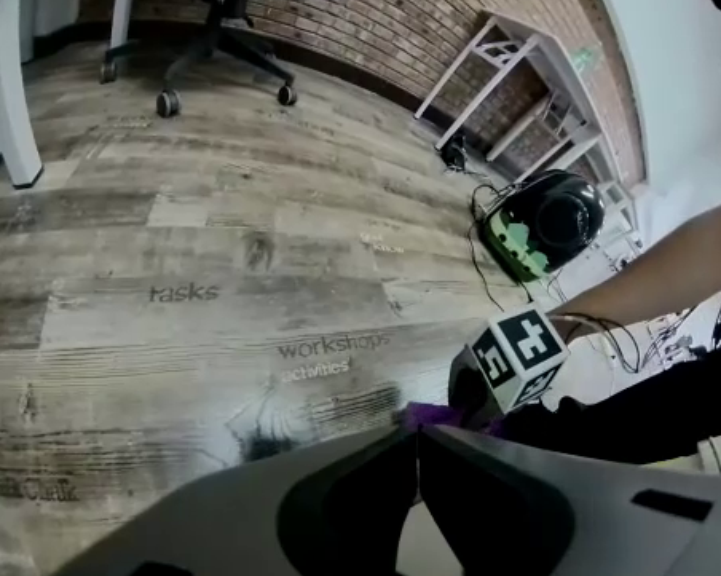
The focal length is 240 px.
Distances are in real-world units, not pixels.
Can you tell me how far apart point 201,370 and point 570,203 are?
0.93m

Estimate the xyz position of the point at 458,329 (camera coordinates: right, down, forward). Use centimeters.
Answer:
(22.3, 9.4, 51.6)

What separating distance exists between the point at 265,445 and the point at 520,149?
239.0 centimetres

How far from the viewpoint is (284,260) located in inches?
16.70

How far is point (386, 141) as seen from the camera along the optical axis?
88.5cm

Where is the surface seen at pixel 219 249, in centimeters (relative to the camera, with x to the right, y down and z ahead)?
(-23.0, -6.3, 38.3)

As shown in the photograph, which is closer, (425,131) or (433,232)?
(433,232)

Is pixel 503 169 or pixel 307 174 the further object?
pixel 503 169

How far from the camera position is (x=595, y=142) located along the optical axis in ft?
3.07

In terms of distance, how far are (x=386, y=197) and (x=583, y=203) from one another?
1.949 ft

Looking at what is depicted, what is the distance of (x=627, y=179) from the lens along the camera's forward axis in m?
1.76

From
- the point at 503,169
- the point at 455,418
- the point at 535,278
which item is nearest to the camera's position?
the point at 455,418

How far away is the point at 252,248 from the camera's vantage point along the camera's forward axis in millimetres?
410

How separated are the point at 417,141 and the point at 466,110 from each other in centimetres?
27.6

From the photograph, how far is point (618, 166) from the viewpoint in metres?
1.06

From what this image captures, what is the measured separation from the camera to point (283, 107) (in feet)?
2.30

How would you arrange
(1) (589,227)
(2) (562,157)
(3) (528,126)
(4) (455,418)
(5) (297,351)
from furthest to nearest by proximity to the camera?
(3) (528,126) > (2) (562,157) > (1) (589,227) > (5) (297,351) > (4) (455,418)

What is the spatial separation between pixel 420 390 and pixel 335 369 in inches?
6.22

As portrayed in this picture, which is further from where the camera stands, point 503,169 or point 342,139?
point 503,169

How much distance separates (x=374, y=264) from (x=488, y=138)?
5.719 ft

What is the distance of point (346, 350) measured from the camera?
0.38 metres

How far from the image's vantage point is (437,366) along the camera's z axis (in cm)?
43.8

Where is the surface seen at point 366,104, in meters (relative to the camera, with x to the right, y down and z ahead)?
(-0.010, -0.874, 1.030)
